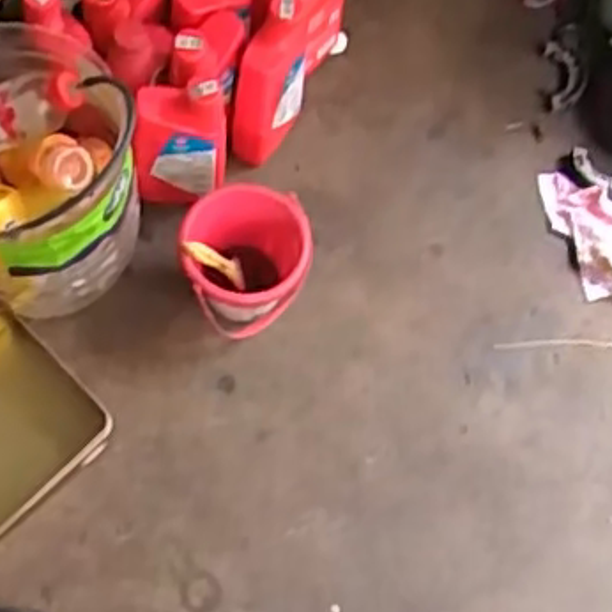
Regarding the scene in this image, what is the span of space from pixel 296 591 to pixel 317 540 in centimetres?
6.6

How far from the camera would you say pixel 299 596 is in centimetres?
120.5

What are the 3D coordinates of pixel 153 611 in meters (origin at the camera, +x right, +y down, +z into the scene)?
(-0.182, 0.364, 1.200)

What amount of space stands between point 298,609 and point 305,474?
0.550 ft

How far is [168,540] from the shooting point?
121.6 cm

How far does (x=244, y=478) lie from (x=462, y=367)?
0.325m

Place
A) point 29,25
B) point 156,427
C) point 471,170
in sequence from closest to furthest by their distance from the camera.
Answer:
point 29,25 < point 156,427 < point 471,170

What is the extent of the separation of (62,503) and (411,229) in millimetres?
595

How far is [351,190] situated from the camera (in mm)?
1453

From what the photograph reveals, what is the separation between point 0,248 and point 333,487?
495 mm

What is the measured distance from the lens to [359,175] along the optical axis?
1.459 metres

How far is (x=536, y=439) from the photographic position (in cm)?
131.7

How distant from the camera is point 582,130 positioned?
1.457m

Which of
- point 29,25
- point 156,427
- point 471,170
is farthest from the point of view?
point 471,170

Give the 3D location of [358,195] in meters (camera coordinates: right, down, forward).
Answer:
(0.072, -0.154, 1.456)

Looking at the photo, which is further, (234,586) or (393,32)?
(393,32)

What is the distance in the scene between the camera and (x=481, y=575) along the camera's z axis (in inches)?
49.07

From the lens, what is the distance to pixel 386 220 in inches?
56.76

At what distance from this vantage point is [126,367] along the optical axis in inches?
50.82

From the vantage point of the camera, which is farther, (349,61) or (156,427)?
(349,61)

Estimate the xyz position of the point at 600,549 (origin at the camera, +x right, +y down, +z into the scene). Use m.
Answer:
(0.356, 0.295, 1.260)

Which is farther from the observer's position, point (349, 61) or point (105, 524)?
point (349, 61)

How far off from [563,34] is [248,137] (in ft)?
1.638
